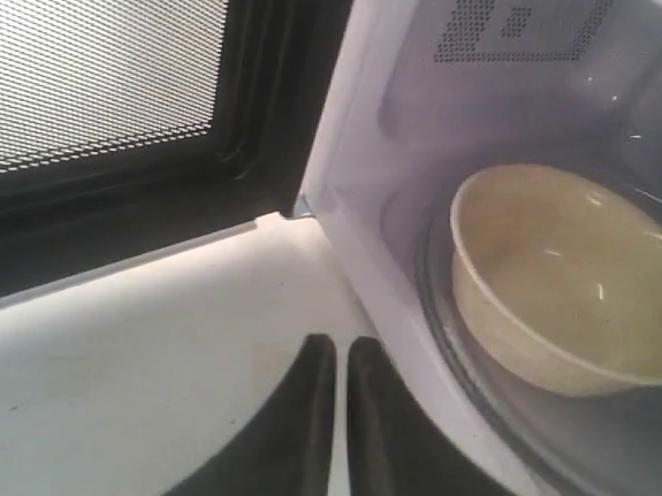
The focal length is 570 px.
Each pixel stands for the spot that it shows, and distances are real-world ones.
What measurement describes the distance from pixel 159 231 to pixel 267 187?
71 mm

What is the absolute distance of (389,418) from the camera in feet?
0.280

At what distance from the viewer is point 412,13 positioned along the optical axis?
28.3 cm

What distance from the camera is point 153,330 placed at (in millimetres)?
309

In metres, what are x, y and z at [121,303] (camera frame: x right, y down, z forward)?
(-0.115, 0.030, 0.317)

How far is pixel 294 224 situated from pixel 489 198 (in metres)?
0.150

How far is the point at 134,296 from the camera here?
1.057ft

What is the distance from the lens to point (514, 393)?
25.0 centimetres

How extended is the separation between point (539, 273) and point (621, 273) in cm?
3.9

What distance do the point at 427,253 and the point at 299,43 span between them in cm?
12.8

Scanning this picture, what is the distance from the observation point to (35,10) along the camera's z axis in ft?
0.793

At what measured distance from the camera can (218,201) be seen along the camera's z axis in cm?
36.1

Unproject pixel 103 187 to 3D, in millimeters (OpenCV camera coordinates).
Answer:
(-130, -35, 328)

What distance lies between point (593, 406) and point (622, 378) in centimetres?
5.1

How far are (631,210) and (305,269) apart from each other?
0.189 meters

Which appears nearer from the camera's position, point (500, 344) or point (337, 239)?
point (500, 344)

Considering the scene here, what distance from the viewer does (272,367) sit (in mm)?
309

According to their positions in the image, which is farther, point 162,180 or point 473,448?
point 162,180

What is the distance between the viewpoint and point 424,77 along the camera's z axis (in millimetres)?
324

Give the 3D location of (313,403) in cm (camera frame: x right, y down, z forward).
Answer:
(-0.3, 2.4, 8.9)

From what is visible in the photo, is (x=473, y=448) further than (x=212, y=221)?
No
